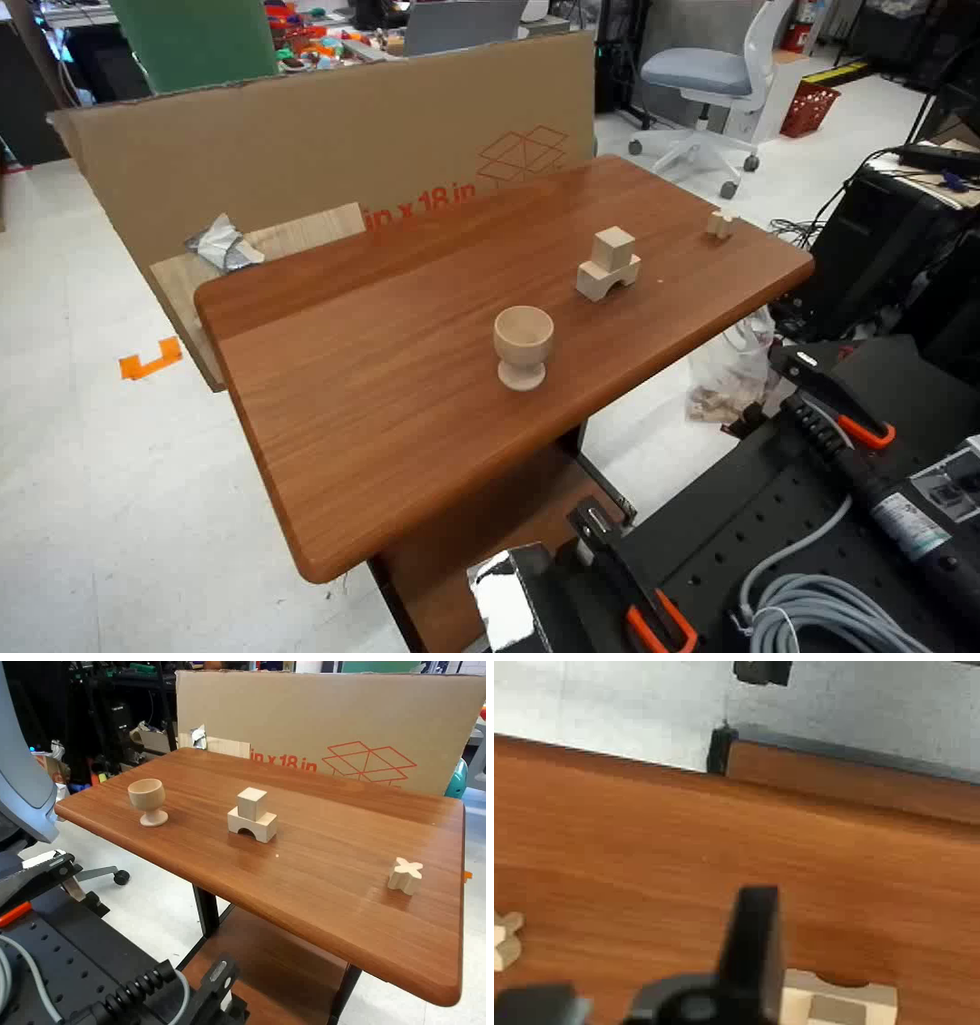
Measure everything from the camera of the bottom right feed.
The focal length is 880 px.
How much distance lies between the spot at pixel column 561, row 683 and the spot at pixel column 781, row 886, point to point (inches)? 35.1 in
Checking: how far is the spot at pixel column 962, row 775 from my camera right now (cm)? 117.2 cm
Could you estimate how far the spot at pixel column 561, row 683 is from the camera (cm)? 129.1 cm
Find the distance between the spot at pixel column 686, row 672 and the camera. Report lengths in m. 1.243 m
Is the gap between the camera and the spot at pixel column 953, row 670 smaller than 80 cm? no
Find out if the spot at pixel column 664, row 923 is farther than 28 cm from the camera yes
